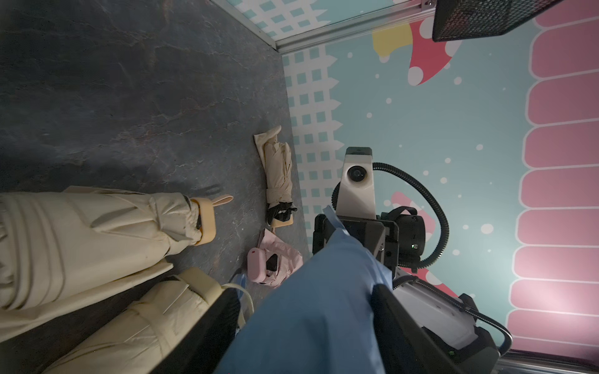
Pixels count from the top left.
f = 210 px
Which is the far one, the surface at 431,345 or the surface at 215,179?
the surface at 215,179
Can you tell if the surface at 279,55 is more than 0.9 metres away from the camera? Write 1 for yes and 0 for no.
0
Range to the surface at 175,50?
0.268 metres
For this image, determine the depth of the surface at 311,202.
0.759 metres
Camera-to-surface at 124,17 range?
0.212 metres
